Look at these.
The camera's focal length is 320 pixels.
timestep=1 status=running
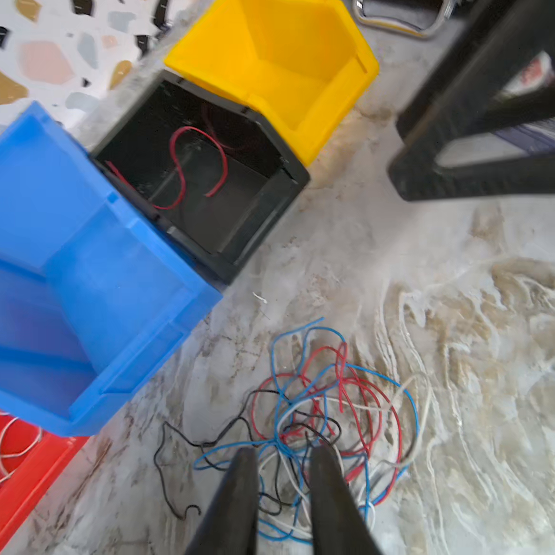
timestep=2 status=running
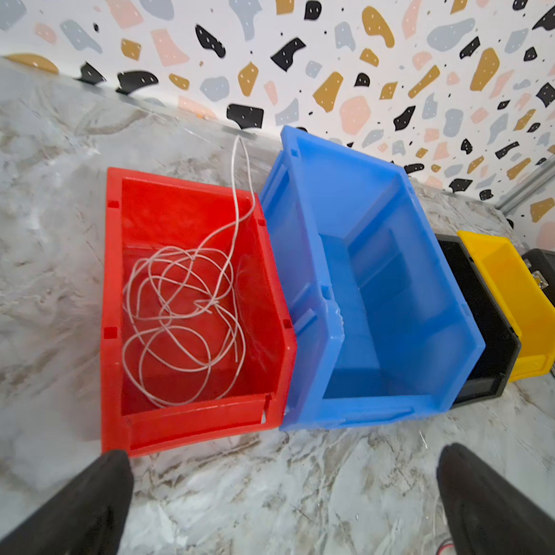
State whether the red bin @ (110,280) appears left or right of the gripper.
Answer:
Left
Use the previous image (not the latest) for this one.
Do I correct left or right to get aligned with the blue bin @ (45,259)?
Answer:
Left
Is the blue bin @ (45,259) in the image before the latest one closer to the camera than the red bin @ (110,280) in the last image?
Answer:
No
